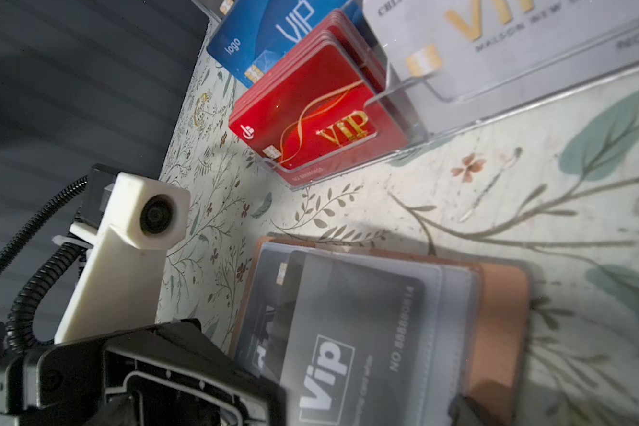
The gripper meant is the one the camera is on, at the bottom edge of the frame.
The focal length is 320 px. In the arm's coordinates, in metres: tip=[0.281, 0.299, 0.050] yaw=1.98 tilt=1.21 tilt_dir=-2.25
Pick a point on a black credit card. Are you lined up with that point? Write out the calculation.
Black credit card: at (350, 364)
Spot straight below the gripper: (359, 416)
Error right in the picture ≈ -0.001 m
Error up in the picture ≈ 0.016 m
Picture right, in the arm's axes = (cos(yaw), sin(yaw)) = (cos(1.98), sin(1.98)) = (-0.398, 0.917)
Picture up, in the arm's axes = (-sin(yaw), cos(yaw)) = (-0.917, -0.398)
Move = error right × picture right + error up × picture up = -0.001 × (-0.398, 0.917) + 0.016 × (-0.917, -0.398) = (-0.014, -0.007) m
Target = tip + move = (0.281, 0.299) + (-0.014, -0.007) = (0.267, 0.292) m
Length of the move = √((-0.014)² + (-0.007)²) = 0.016 m
Lined up (within 0.02 m)? 0.016 < 0.02, so yes
